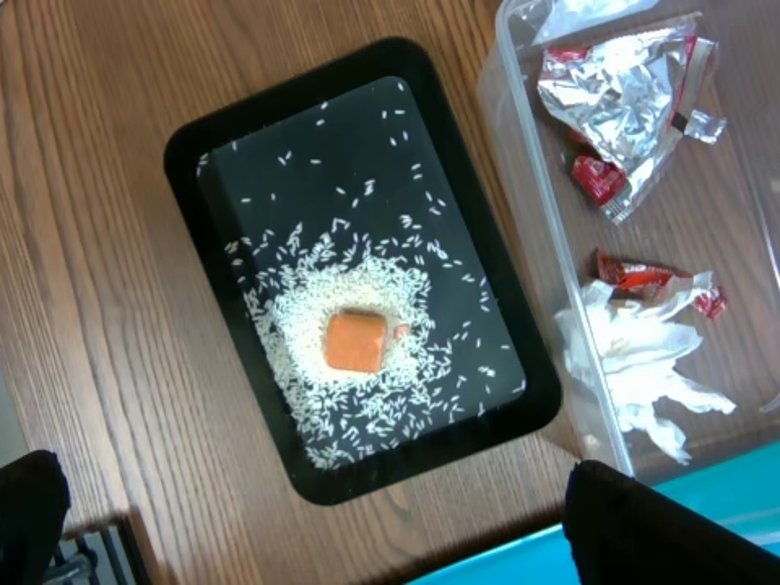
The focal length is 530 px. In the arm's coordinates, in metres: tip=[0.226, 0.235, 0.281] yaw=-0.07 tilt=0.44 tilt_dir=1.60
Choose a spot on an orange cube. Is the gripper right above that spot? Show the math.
Orange cube: pixel (356, 332)
Going straight down, the gripper lands at: (332, 337)
Gap right in the picture: about 0.017 m
Gap up in the picture: about 0.004 m
Picture right, in the arm's axes = (cos(yaw), sin(yaw)) = (cos(-0.07), sin(-0.07)) = (0.998, -0.070)
Picture up, in the arm's axes = (-sin(yaw), cos(yaw)) = (0.070, 0.998)
Move = gap right * picture right + gap up * picture up = 0.017 * (0.998, -0.070) + 0.004 * (0.070, 0.998) = (0.017, 0.003) m
Target = tip + move = (0.226, 0.235) + (0.017, 0.003) = (0.243, 0.238) m
Distance to move = sqrt(0.017^2 + 0.003^2) = 0.017 m
Lined up (within 0.02 m)? 0.017 < 0.02, so yes
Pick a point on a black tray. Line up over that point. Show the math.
Black tray: pixel (392, 59)
Going straight down, the gripper lands at: (332, 337)
Gap right in the picture: about 0.040 m
Gap up in the picture: about 0.193 m
Picture right, in the arm's axes = (cos(yaw), sin(yaw)) = (cos(-0.07), sin(-0.07)) = (0.998, -0.070)
Picture up, in the arm's axes = (-sin(yaw), cos(yaw)) = (0.070, 0.998)
Move = gap right * picture right + gap up * picture up = 0.040 * (0.998, -0.070) + 0.193 * (0.070, 0.998) = (0.053, 0.190) m
Target = tip + move = (0.226, 0.235) + (0.053, 0.190) = (0.279, 0.425) m
Distance to move = sqrt(0.053^2 + 0.190^2) = 0.197 m
Lined up to begin with (within 0.02 m)? 0.197 >= 0.02, so no
